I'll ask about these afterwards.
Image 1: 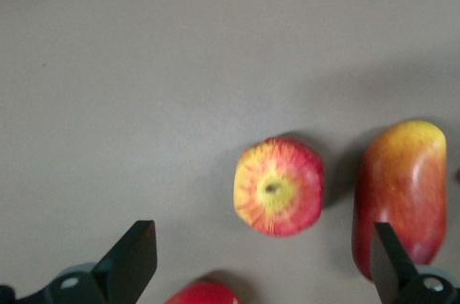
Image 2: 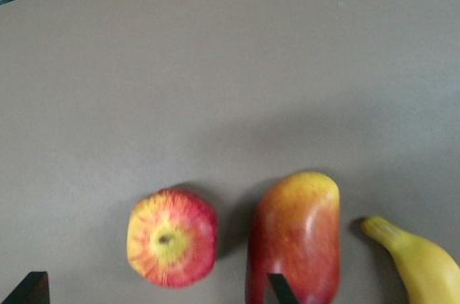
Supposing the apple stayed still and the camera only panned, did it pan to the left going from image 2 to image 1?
yes
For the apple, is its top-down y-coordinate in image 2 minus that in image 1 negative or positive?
positive
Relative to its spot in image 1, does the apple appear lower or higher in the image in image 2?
lower
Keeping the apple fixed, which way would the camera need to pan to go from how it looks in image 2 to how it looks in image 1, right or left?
left
